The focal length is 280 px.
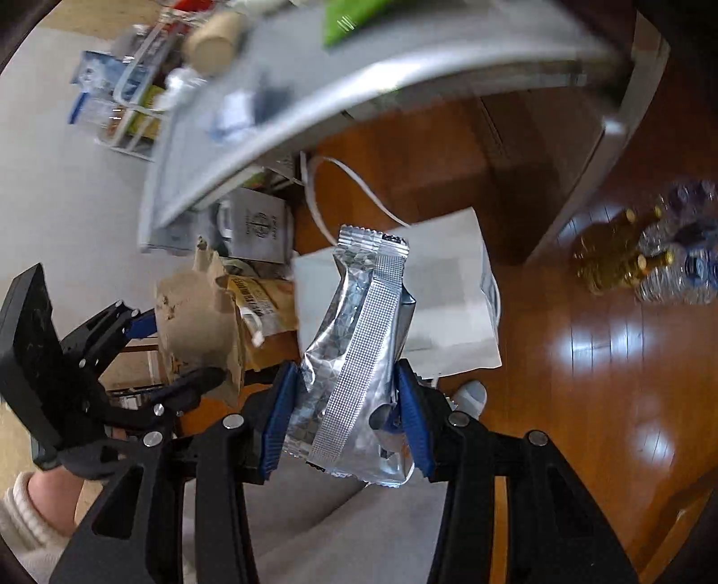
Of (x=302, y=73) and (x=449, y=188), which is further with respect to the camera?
(x=449, y=188)

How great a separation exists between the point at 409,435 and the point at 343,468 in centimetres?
3.4

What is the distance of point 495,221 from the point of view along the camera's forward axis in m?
0.692

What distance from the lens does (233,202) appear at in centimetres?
75.1

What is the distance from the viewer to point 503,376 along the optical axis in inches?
26.92

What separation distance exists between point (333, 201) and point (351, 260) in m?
0.916

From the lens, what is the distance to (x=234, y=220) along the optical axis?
29.76 inches

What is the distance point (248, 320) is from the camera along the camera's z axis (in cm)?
69.2

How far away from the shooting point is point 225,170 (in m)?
0.155

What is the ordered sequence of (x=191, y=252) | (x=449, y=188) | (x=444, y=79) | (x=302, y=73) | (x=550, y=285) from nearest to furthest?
(x=444, y=79) → (x=302, y=73) → (x=191, y=252) → (x=550, y=285) → (x=449, y=188)

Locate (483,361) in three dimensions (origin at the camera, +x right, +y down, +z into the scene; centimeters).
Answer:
(14.2, 6.0, 25.5)

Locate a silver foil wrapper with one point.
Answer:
(359, 354)

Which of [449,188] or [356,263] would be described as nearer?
[356,263]

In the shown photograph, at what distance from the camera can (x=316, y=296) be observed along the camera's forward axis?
0.355m

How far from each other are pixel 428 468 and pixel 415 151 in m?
0.949

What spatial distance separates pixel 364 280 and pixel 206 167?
0.166m

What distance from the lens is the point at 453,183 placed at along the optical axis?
749 millimetres

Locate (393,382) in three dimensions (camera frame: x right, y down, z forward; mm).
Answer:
(19, 31, 106)
